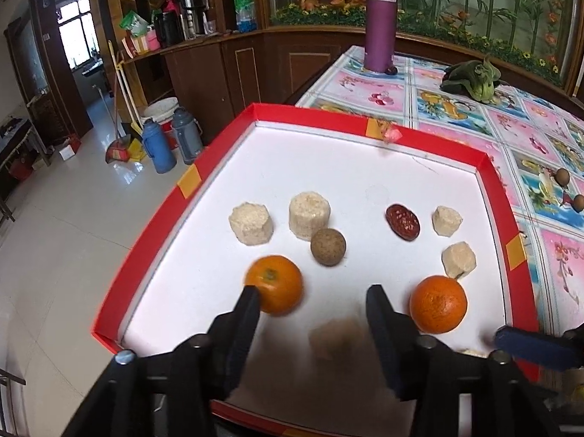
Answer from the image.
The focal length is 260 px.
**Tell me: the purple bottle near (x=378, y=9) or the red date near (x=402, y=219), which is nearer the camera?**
It's the red date.

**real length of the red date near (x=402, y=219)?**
2.8 cm end to end.

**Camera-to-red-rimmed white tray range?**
The camera is 15.3 cm from the red-rimmed white tray.

